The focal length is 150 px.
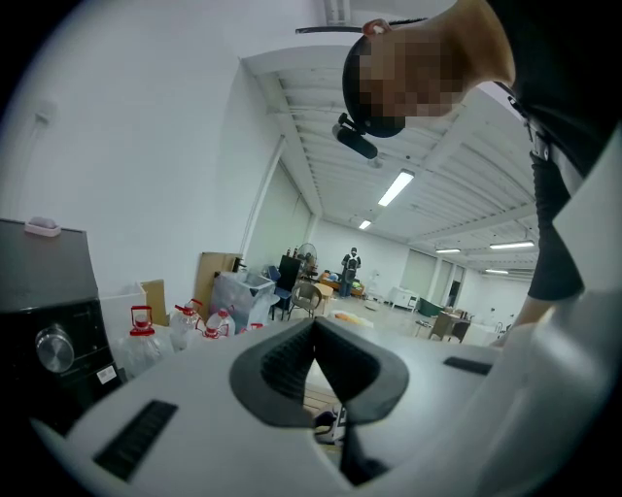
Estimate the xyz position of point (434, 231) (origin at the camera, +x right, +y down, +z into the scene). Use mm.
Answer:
(3569, -441, 3583)

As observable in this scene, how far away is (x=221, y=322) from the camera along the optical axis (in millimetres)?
923

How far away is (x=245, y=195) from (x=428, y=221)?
406.3 centimetres

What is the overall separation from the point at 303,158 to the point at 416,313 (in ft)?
21.206

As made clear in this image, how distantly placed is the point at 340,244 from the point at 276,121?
4.687 meters

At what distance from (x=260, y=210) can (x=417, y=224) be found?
405.2 centimetres

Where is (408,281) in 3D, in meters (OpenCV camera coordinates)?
(3.913, 1.420, 5.332)

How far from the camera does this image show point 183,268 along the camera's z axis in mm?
931

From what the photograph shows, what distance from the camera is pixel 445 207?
2.244 meters

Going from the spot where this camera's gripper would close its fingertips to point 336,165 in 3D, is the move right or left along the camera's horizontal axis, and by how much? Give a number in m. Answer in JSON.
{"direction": "right", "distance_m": 0.406}

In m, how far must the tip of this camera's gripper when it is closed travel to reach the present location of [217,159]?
1.368

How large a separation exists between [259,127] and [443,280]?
8.037 m

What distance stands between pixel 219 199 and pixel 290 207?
6.861 feet

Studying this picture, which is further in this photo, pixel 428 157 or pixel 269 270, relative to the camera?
pixel 269 270

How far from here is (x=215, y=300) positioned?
4.106ft

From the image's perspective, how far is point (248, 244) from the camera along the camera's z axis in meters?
1.730

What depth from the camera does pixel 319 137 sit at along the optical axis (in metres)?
1.789

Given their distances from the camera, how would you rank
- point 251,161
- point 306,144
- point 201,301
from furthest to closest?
point 306,144 > point 251,161 > point 201,301

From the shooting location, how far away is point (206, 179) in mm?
929

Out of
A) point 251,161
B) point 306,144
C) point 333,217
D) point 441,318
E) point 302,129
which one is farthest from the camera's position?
point 333,217

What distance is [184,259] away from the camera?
0.928 m

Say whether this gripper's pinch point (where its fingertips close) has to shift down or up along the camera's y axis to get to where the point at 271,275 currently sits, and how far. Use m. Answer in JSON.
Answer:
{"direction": "down", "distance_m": 0.422}

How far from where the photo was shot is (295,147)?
1.999m

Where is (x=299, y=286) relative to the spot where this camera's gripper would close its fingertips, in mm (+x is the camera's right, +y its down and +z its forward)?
(-237, 647, 2376)

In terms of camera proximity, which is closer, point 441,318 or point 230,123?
point 230,123

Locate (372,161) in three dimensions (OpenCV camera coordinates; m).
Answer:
(0.696, -0.995, 1.511)

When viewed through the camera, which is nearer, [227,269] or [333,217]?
[227,269]
